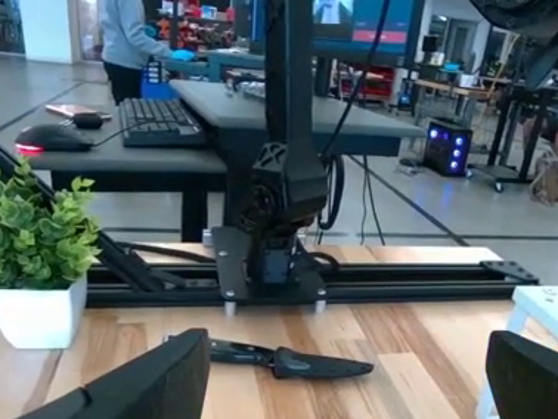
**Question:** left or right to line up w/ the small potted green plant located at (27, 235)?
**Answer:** Left.

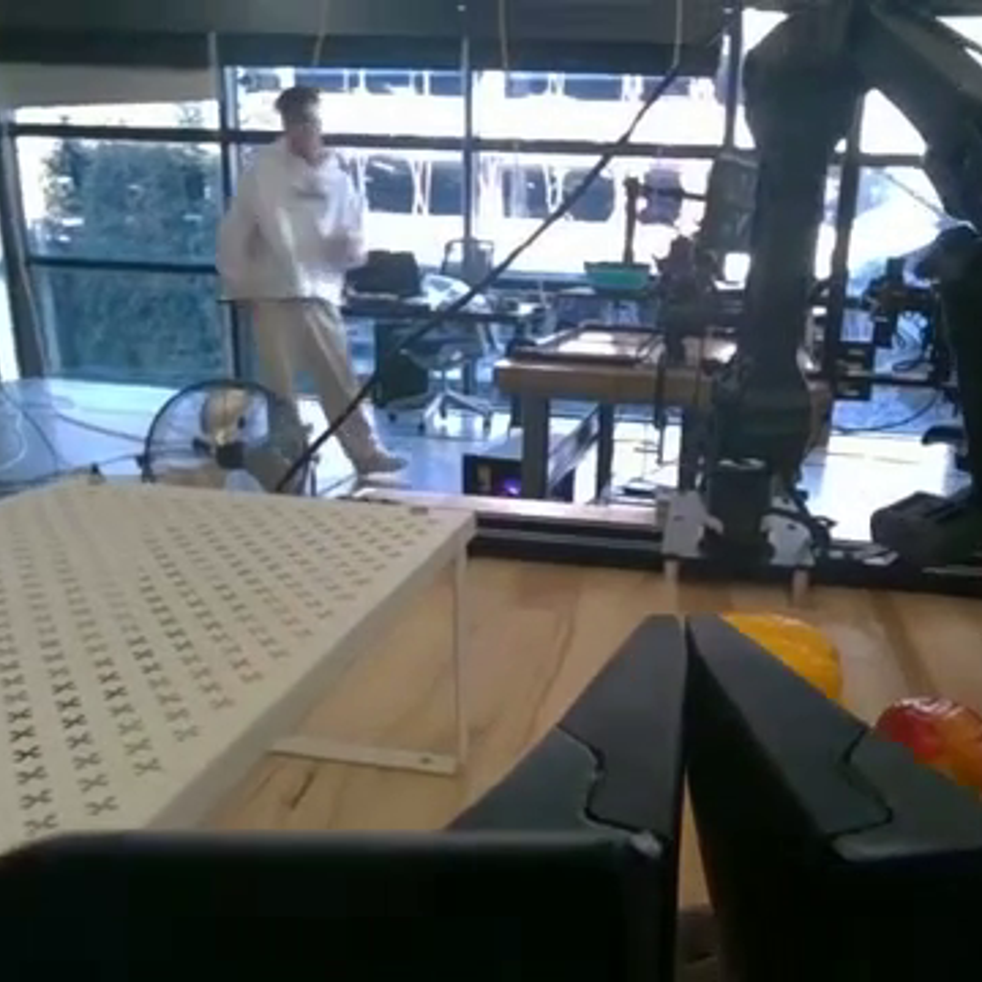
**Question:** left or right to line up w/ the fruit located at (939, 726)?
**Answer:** Right.

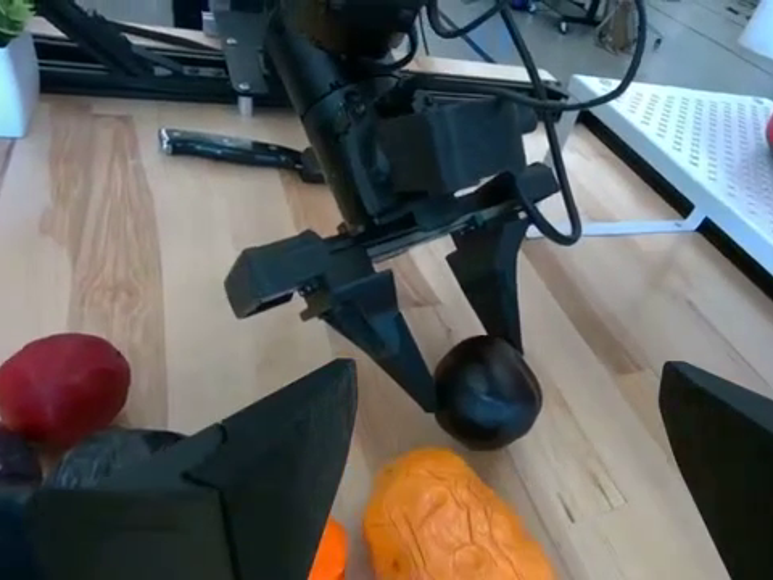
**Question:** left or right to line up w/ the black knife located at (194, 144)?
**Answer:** Left.

